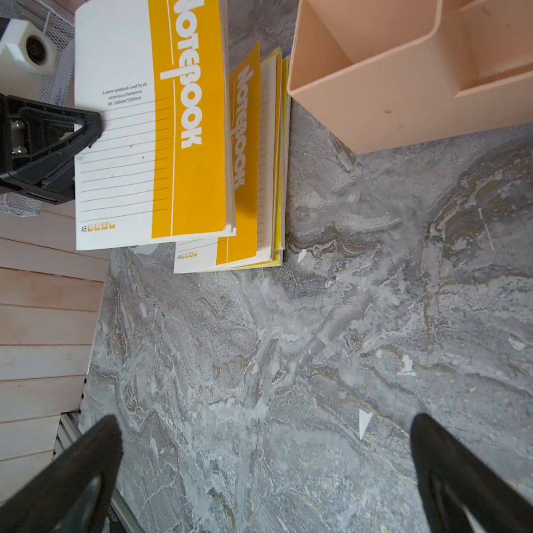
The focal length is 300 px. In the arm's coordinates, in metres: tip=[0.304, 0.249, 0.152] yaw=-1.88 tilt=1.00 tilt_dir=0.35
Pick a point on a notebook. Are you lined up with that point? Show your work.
Notebook: at (153, 174)
Where the gripper would land if it went straight down: (419, 393)
Offset right in the picture ≈ -0.140 m
Offset up in the picture ≈ 0.148 m
Picture right, in the arm's axes = (cos(yaw), sin(yaw)) = (cos(-1.88), sin(-1.88)) = (-0.304, -0.953)
Picture up, in the arm's axes = (-sin(yaw), cos(yaw)) = (0.953, -0.304)
Move = offset right × picture right + offset up × picture up = -0.140 × (-0.304, -0.953) + 0.148 × (0.953, -0.304) = (0.184, 0.088) m
Target = tip + move = (0.304, 0.249) + (0.184, 0.088) = (0.488, 0.337) m
Length of the move = √(0.184² + 0.088²) = 0.204 m
Lined up (within 0.02 m)? 0.204 ≥ 0.02, so no
